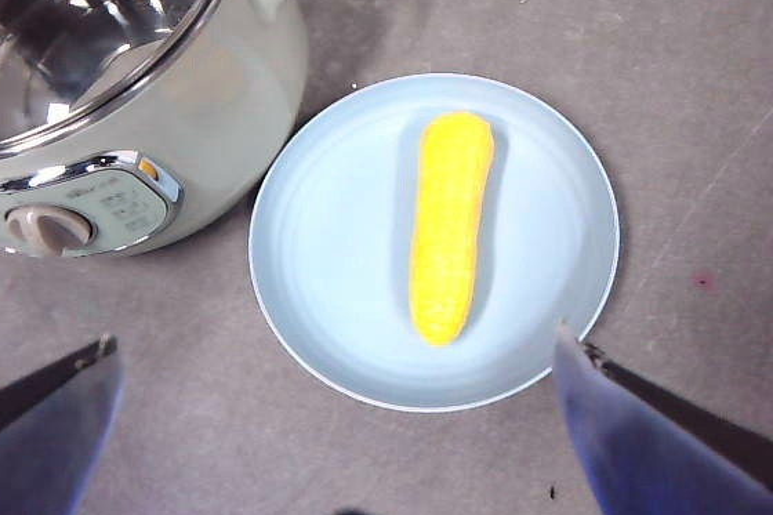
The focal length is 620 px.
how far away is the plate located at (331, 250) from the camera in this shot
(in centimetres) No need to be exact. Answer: 37
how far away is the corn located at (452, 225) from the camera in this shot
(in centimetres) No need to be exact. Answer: 32
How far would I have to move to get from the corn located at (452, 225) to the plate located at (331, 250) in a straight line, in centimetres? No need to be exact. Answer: 8
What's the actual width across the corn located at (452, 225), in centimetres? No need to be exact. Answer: 3
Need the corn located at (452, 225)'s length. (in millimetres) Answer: 131
